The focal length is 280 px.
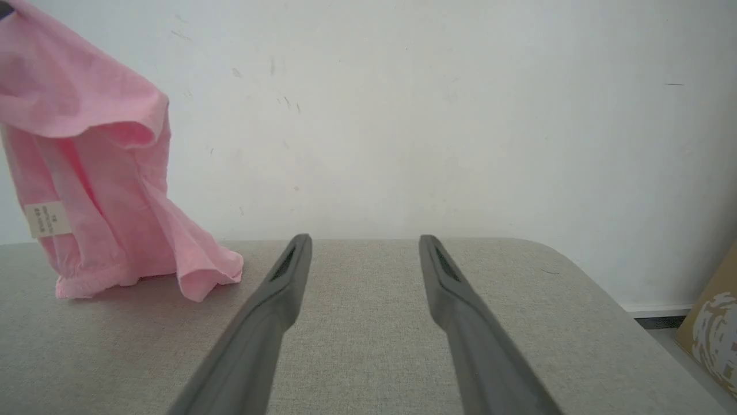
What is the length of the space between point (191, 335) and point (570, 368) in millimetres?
347

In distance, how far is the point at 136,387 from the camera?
0.219m

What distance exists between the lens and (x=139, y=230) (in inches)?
11.77

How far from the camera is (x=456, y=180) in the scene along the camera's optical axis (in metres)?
0.541

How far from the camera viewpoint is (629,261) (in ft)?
2.002

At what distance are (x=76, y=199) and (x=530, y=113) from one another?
613 mm

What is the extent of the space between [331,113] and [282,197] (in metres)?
0.196

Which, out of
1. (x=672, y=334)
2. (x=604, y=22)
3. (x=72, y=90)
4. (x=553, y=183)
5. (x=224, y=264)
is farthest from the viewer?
(x=672, y=334)

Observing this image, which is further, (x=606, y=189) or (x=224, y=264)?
(x=606, y=189)

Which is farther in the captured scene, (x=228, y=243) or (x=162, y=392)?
(x=228, y=243)

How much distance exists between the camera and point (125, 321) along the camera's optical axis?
11.19 inches

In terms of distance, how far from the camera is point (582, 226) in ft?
1.888

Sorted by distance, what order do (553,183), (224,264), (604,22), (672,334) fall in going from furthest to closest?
1. (672,334)
2. (553,183)
3. (604,22)
4. (224,264)

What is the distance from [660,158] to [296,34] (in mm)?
689

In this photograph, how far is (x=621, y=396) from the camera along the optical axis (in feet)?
0.706

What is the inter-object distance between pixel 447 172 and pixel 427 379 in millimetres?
381

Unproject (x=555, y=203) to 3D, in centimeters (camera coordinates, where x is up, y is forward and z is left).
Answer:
(0.3, 55.4, -37.2)

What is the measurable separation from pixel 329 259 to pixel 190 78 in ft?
1.295

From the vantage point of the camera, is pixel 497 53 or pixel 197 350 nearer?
pixel 197 350

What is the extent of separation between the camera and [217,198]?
57.9 cm

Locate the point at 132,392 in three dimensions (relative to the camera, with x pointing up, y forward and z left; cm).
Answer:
(-14.9, 21.5, 18.6)

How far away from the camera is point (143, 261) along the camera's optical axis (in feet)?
1.074

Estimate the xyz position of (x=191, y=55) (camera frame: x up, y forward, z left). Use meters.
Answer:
(0.250, 0.464, 0.292)
